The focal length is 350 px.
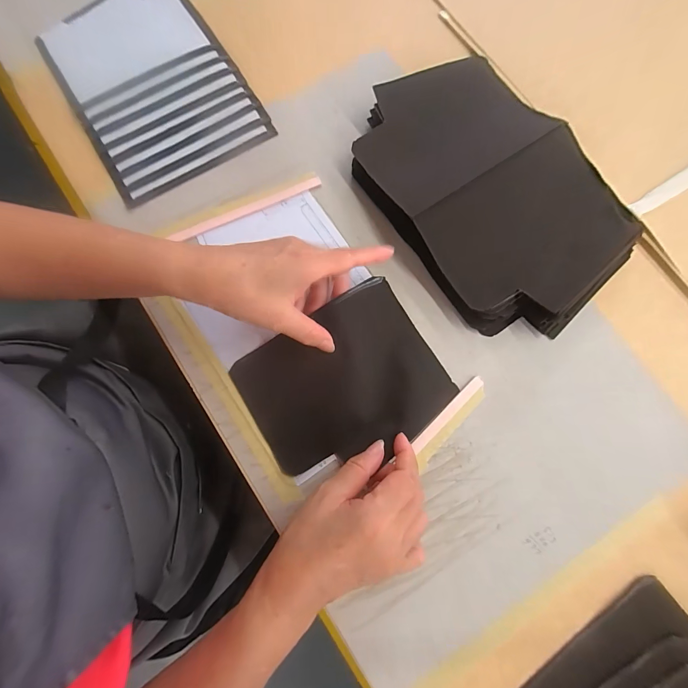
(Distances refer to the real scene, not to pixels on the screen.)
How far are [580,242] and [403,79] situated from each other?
23.6 cm

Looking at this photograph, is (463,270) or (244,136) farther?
(244,136)

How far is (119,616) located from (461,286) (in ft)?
1.161

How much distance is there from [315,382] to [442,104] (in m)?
0.306

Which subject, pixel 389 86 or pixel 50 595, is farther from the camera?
pixel 389 86

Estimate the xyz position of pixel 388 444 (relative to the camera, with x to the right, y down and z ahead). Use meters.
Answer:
(0.039, 0.088, 0.303)

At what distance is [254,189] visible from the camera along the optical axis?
354mm

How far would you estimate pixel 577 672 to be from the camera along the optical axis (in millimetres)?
281

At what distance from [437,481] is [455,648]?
129 mm

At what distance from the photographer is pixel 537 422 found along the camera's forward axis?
12.77 inches

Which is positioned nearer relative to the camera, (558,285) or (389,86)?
(558,285)

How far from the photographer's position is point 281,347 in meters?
0.323

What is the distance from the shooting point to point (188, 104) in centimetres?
36.6

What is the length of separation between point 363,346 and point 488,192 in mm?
180

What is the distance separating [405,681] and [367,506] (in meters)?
0.166

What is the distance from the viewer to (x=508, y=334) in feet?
1.095

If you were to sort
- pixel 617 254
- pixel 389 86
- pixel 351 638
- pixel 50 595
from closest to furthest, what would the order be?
pixel 50 595 → pixel 351 638 → pixel 617 254 → pixel 389 86

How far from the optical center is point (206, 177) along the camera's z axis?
1.177 feet

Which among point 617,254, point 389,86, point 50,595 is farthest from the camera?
point 389,86

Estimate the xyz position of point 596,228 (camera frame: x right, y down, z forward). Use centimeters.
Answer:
(22.7, -10.4, 31.2)

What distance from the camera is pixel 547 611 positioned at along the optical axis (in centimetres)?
28.8

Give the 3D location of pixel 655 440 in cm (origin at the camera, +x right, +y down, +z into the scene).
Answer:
(28.6, 8.8, 31.7)

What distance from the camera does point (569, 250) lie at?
31.2 cm
